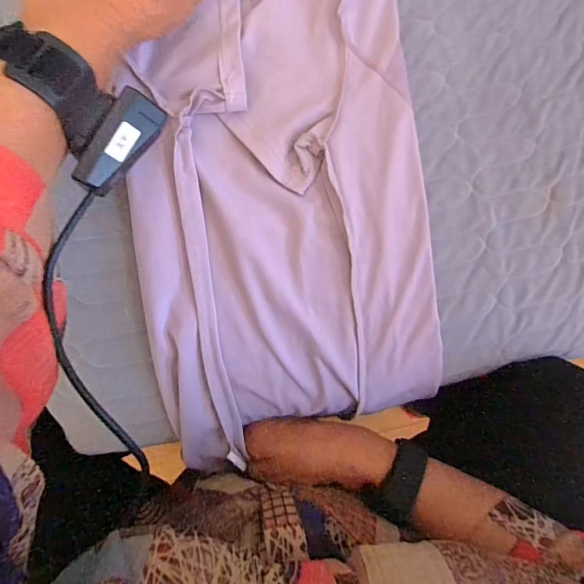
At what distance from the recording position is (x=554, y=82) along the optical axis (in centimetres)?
34.9

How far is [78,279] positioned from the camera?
32.0cm

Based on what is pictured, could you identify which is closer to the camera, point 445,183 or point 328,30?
point 328,30

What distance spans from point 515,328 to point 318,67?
287 mm

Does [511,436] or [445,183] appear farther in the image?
[511,436]

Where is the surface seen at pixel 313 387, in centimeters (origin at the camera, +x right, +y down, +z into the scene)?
(1.8, 7.7, 34.9)

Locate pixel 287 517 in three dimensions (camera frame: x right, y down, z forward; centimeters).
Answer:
(-0.3, 15.0, 29.3)

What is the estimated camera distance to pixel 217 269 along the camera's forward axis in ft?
1.05

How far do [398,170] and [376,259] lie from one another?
0.08 m

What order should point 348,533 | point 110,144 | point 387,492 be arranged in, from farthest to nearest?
point 387,492, point 348,533, point 110,144

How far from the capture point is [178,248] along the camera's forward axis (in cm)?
31.2

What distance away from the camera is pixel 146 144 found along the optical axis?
0.837 feet

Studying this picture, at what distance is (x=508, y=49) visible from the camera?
34.3 cm

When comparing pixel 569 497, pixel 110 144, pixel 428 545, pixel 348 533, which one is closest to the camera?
pixel 110 144

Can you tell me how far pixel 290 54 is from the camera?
12.35 inches

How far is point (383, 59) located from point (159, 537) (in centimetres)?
38.7

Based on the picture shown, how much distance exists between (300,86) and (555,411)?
14.63 inches

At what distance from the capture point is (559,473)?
1.236 ft

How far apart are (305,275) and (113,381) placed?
0.575ft

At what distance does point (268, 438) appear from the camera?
363 mm

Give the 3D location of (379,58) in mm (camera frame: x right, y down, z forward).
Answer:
(75, -200, 319)

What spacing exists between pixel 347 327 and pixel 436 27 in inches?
11.18
